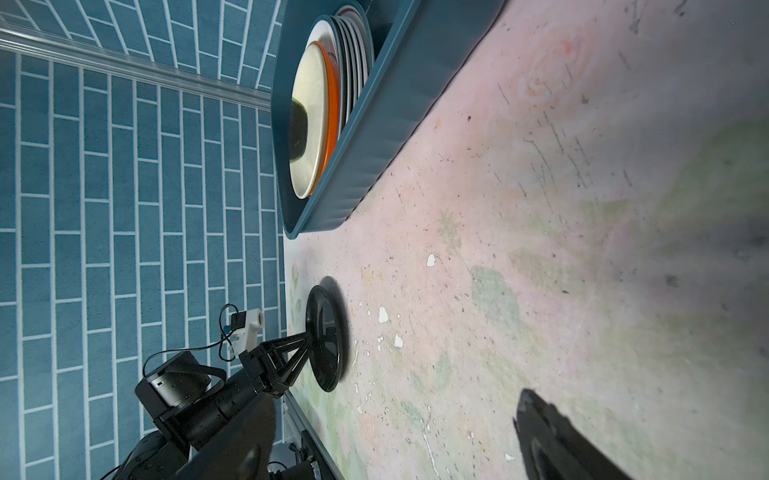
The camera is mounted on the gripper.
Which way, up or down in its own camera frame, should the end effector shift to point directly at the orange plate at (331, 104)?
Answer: up
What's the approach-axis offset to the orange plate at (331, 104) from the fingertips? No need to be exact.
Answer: around 23 centimetres
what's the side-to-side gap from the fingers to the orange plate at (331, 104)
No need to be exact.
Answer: left 5 centimetres
